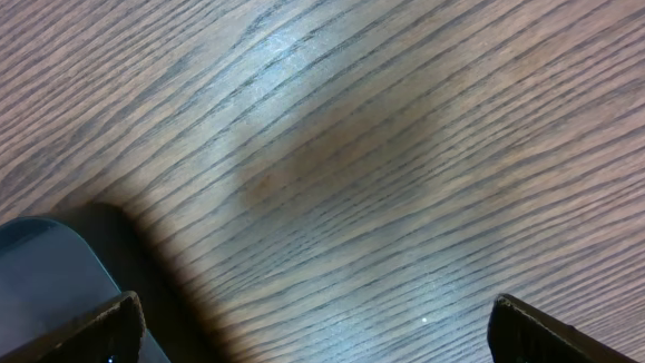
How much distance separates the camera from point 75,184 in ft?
0.608

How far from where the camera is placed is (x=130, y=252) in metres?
0.177

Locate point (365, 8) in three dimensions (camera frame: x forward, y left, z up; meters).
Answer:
(0.165, -0.020, 0.079)

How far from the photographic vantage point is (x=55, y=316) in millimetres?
202

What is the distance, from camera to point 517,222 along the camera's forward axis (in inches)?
7.48

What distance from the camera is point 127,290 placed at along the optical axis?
16.1 centimetres

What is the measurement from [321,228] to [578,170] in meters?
0.133

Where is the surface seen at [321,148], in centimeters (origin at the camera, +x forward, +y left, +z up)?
(18.1, 0.1, 1.6)

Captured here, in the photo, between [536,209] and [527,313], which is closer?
[527,313]

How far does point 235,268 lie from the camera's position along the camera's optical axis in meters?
0.197

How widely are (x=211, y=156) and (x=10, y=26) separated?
111mm

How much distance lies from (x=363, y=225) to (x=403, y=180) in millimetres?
31

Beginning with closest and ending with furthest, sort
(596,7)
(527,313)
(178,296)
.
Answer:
(527,313), (596,7), (178,296)

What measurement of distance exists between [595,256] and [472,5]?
14.6 centimetres

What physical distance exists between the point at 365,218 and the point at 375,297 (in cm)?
4.7

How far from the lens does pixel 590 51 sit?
170 millimetres

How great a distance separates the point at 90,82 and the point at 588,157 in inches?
9.81

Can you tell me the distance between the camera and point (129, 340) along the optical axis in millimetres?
89

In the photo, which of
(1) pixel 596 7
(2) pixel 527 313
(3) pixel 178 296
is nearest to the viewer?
(2) pixel 527 313

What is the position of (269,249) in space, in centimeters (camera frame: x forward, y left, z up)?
(19.4, 2.9, -3.7)

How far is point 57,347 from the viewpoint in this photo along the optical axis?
0.064 metres

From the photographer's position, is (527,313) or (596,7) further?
(596,7)

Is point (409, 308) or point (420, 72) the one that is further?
point (409, 308)
